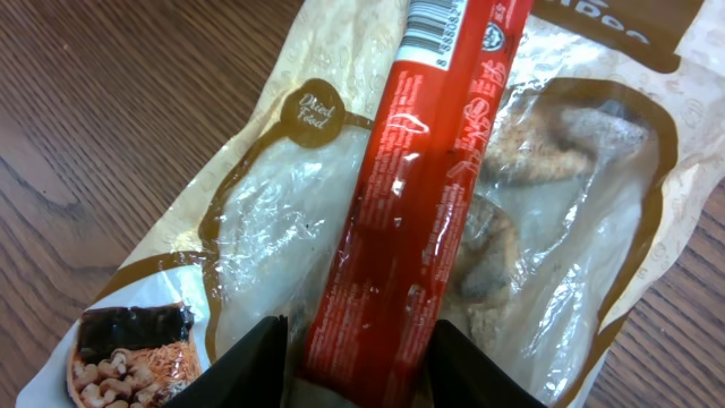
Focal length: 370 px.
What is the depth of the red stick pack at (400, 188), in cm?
9.2
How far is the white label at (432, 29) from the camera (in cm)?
9.8
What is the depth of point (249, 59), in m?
0.15
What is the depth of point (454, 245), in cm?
8.9
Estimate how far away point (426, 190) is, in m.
0.09
